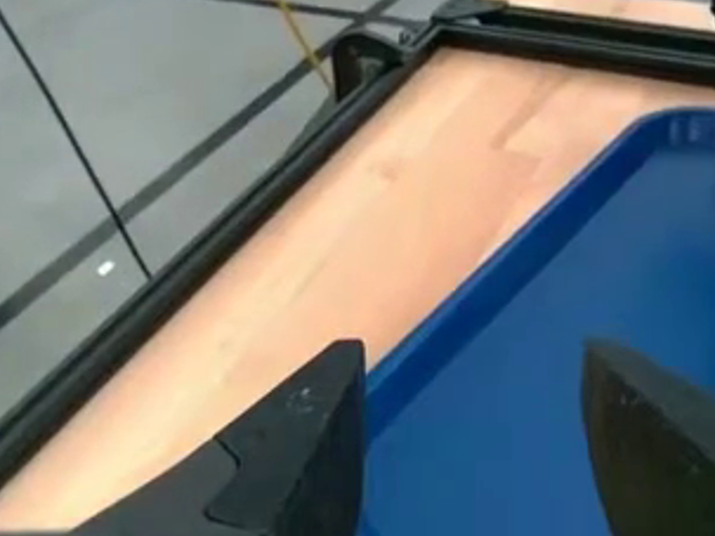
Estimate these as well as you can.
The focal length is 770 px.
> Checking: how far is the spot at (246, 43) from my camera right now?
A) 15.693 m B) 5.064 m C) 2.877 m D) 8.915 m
C
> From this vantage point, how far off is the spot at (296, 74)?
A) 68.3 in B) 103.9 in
B
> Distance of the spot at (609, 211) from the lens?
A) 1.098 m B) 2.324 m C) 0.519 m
C
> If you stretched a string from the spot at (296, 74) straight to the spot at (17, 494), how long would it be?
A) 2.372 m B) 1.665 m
A
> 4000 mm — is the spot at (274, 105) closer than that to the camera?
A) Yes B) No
A
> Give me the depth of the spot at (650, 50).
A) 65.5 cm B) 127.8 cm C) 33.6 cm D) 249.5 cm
A
